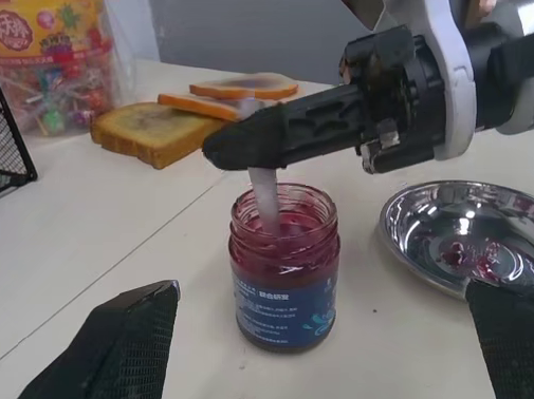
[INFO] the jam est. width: 5.4 cm
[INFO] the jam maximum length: 9.2 cm
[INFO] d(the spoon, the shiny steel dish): 19.5 cm
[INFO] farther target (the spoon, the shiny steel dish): the shiny steel dish
